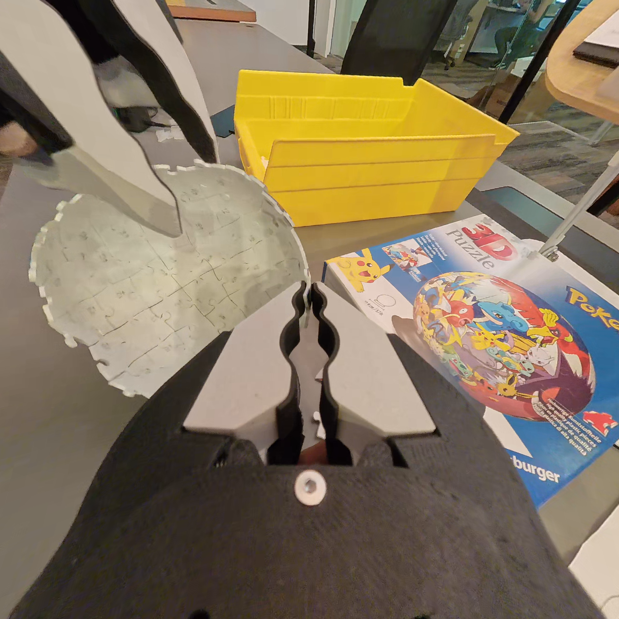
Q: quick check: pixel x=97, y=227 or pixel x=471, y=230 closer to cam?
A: Measured from the camera, the closer of pixel x=97, y=227 and pixel x=471, y=230 is pixel x=97, y=227.
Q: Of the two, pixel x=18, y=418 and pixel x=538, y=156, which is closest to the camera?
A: Of pixel x=18, y=418 and pixel x=538, y=156, nearest the camera position is pixel x=18, y=418.
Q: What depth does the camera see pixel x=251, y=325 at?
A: Seen from the camera, pixel x=251, y=325 lies at a depth of 98 millimetres.
